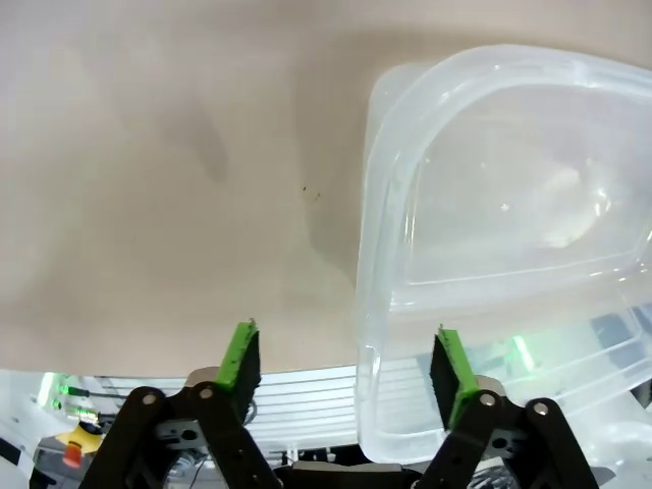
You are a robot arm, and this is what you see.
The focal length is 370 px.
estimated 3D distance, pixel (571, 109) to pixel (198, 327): 274 mm
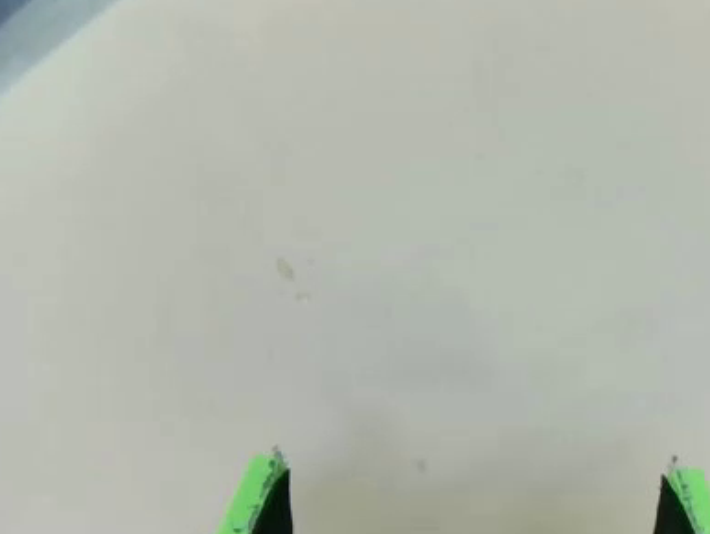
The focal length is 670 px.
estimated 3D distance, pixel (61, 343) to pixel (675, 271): 265 mm
